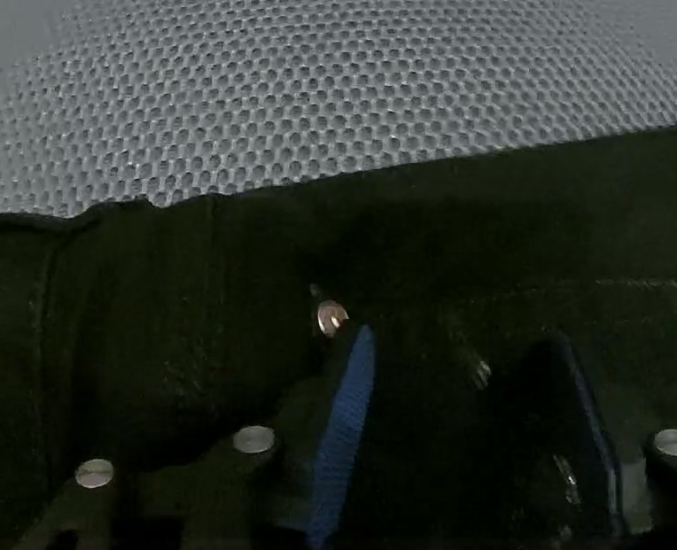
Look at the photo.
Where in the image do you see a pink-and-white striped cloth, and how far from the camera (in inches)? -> Pink-and-white striped cloth not found.
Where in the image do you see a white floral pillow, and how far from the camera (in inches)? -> Not in this picture.
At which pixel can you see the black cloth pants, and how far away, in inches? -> (636, 261), 5.6 inches
